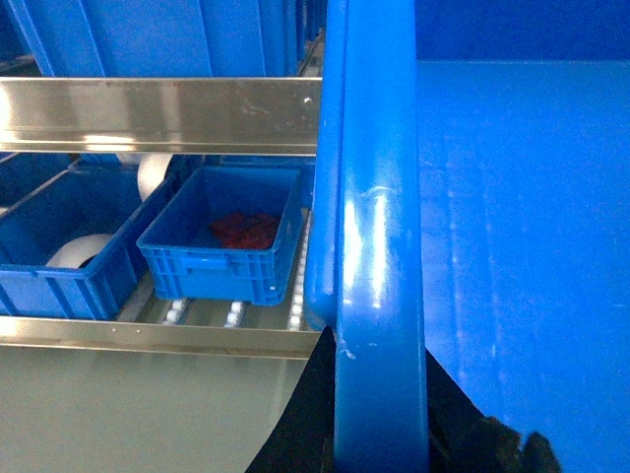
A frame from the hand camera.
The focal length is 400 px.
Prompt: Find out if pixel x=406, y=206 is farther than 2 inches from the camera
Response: yes

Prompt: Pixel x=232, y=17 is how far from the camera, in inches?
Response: 16.8 inches

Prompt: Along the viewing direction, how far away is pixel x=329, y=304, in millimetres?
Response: 77 millimetres

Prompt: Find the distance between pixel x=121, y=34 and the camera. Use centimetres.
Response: 45.4 centimetres

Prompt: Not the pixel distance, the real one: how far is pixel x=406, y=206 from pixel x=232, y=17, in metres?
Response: 0.441 metres

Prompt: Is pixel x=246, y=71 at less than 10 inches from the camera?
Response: no

